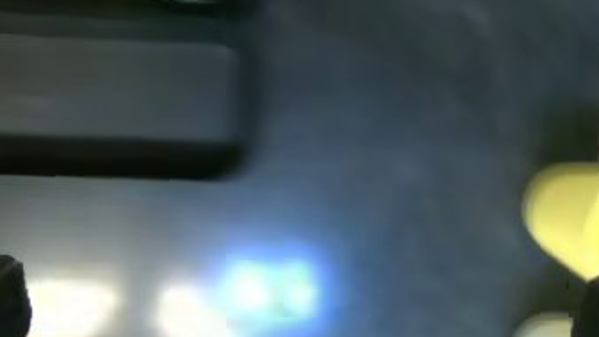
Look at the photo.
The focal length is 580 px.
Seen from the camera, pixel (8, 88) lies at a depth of 0.322 metres.
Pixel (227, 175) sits 0.352 metres from the camera.
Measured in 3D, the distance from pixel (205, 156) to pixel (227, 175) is 0.018 metres.
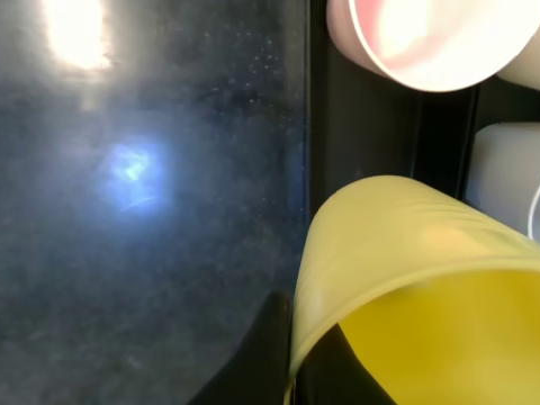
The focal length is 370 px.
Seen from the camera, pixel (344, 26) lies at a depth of 0.143 metres.
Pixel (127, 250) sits 0.236 metres from the camera.
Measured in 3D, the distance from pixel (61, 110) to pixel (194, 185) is 0.084 metres.
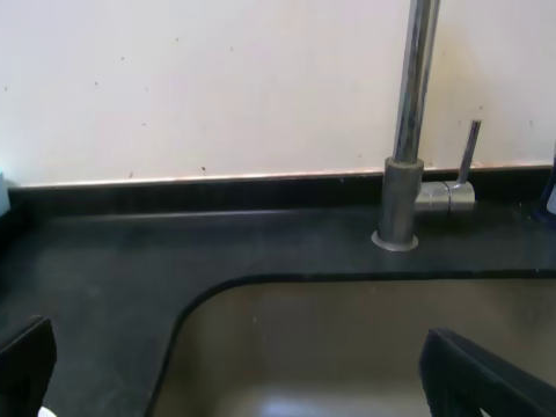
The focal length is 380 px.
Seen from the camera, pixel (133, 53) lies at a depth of 0.418 metres.
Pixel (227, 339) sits 0.333 metres from the camera.
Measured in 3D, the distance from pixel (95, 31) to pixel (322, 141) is 0.289 metres.
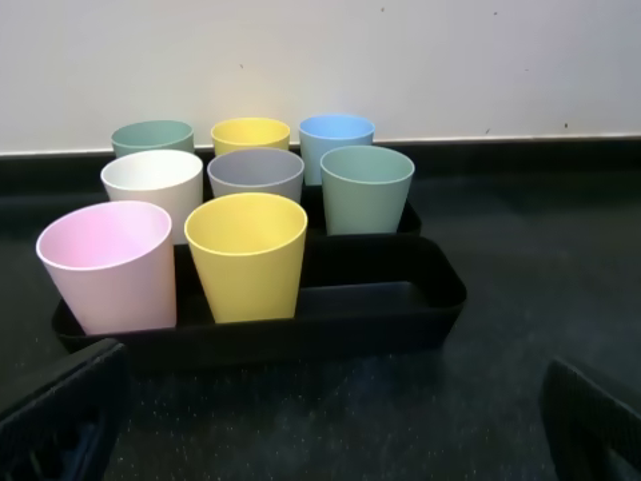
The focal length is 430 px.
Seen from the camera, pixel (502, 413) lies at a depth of 0.258 metres.
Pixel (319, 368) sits 0.285 metres from the camera.
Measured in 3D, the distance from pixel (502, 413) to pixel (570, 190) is 0.345 metres.
